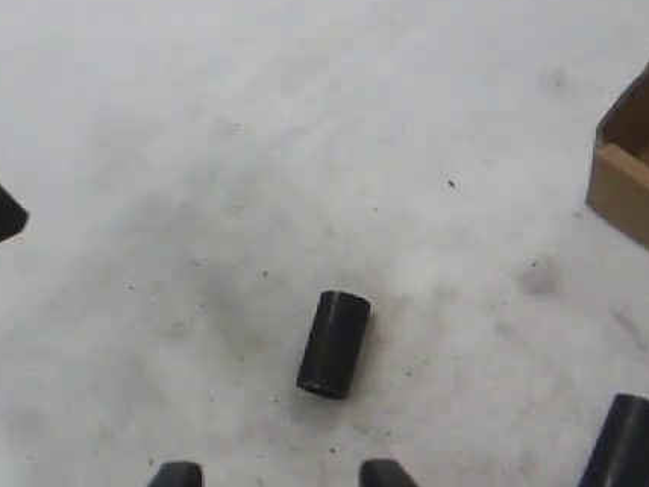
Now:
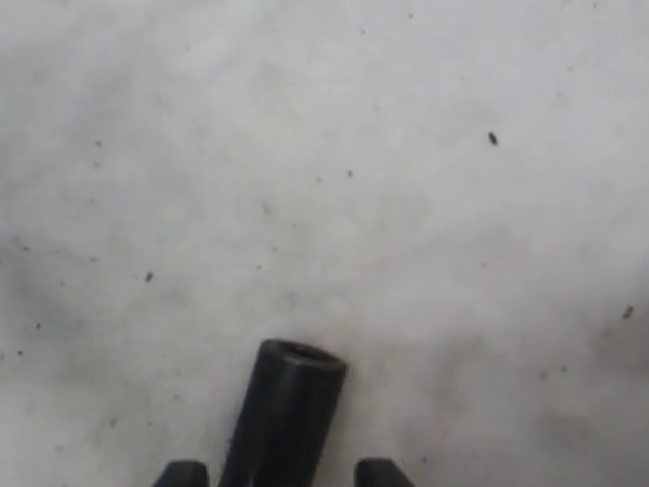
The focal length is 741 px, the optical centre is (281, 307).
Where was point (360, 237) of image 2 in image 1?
[382, 241]
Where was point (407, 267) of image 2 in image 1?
[409, 255]
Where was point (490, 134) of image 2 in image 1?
[450, 182]
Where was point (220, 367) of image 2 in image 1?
[304, 319]
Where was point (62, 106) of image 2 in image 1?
[221, 192]
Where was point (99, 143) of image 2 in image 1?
[239, 207]
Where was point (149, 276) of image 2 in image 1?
[265, 273]
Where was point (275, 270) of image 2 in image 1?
[334, 263]
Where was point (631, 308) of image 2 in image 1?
[537, 261]
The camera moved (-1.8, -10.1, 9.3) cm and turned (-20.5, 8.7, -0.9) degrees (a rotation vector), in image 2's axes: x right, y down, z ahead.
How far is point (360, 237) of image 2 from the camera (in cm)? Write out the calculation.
In image 1: (382, 241)
Lens distortion: small
With the camera's turn undone = (382, 241) rotated by (20.5, -8.7, 0.9) degrees = (276, -45)
Shift in y = -45 - 237 = -282 px
Pixels from centre = -45 - 307 = -352 px
Depth = (focal length × move down - pixels from centre × move ahead) / shift = (741 × (-10.1) - (-352) × 9.3) / (-282) = (-7484.1 - (-3273.6)) / (-282) = -4210.5 / (-282) = 14.9 cm
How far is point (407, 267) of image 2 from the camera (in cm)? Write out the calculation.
In image 1: (409, 255)
Lens distortion: small
With the camera's turn undone = (409, 255) rotated by (20.5, -8.7, 0.9) degrees = (304, -27)
Shift in y = -27 - 267 = -294 px
Pixels from centre = -27 - 307 = -334 px
Depth = (focal length × move down - pixels from centre × move ahead) / shift = (741 × (-10.1) - (-334) × 9.3) / (-294) = (-7484.1 - (-3106.2)) / (-294) = -4377.9 / (-294) = 14.9 cm
